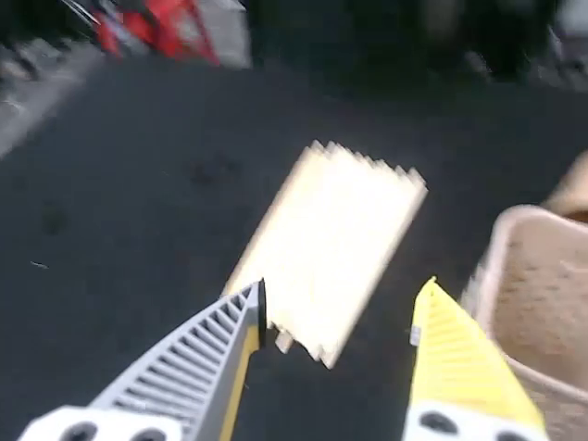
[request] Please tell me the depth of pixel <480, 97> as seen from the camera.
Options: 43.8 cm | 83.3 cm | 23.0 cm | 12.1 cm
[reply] 43.8 cm
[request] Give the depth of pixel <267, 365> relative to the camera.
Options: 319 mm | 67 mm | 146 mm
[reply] 319 mm
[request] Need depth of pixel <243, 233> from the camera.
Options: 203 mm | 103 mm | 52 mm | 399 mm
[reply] 399 mm
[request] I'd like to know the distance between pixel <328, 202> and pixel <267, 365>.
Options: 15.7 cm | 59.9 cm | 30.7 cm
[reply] 15.7 cm
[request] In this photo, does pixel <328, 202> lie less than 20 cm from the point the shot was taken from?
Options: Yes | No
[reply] No
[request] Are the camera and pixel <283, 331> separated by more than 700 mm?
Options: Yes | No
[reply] No
